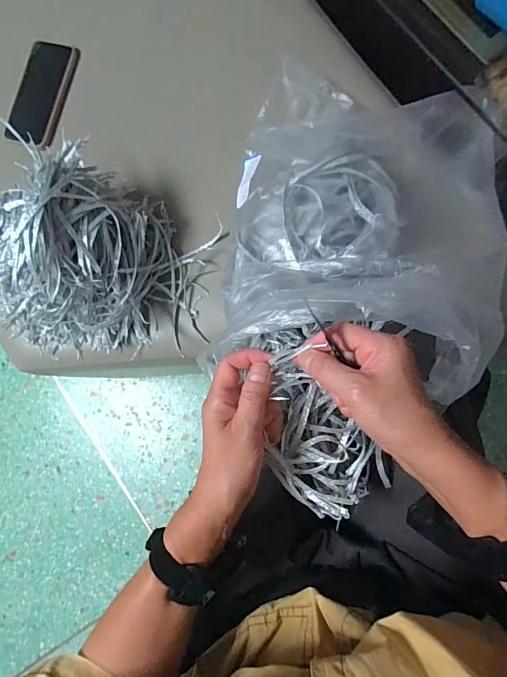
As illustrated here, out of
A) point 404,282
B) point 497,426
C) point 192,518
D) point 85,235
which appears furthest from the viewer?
point 497,426

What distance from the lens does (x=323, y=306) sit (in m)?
0.320

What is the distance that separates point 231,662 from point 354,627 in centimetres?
12.1

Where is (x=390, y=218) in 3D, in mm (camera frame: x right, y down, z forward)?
(137, -119, 425)

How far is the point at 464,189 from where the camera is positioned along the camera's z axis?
1.648 feet

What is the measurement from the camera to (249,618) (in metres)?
0.353

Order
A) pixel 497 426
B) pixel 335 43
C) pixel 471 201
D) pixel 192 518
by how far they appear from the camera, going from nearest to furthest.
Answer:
1. pixel 192 518
2. pixel 471 201
3. pixel 335 43
4. pixel 497 426

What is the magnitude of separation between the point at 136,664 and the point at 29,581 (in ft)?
2.715

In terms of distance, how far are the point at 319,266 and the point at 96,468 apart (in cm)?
77.5

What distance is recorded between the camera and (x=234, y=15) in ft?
2.071

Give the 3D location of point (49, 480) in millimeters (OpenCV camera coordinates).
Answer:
(-498, 347, 911)

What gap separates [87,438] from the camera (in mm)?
919

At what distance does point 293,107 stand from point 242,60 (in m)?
0.187

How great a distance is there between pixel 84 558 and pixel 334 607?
0.784m

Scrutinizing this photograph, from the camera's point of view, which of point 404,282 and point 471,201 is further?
point 471,201

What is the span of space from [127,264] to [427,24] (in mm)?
953

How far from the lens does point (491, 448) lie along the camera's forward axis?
2.759 feet

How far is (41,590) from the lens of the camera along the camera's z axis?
87.8 cm

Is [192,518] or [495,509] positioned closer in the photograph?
[495,509]

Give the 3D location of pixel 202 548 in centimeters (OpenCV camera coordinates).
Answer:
(-4.1, 16.6, 29.9)

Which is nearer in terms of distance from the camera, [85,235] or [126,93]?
[85,235]

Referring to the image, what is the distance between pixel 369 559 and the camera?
41.1 cm

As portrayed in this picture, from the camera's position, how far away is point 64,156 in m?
0.435
